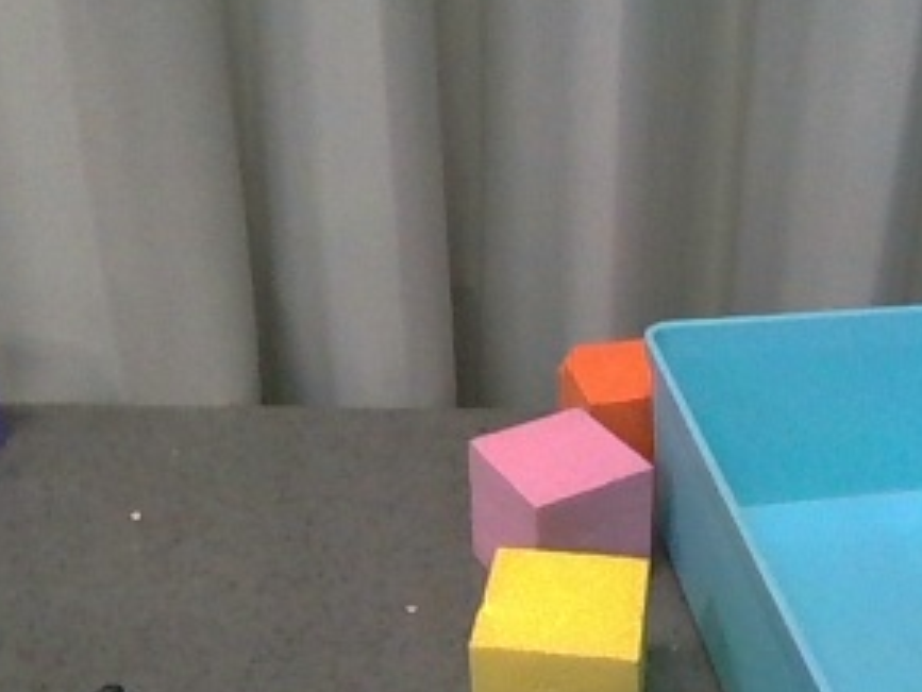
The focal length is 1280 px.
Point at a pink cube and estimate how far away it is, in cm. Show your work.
Position in the image: (559, 483)
Opposite edges: (470, 488), (652, 481)
Size in pixels = sqrt((652 - 470)^2 + (488 - 481)^2) = 182 px
Physical size ≈ 7.9 cm
Distance = focal length * physical size / size in pixels = 1280 * 7.9 / 182 = 55.6 cm
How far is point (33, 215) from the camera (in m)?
0.672
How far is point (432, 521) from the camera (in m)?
0.616
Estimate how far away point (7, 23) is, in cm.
61.6
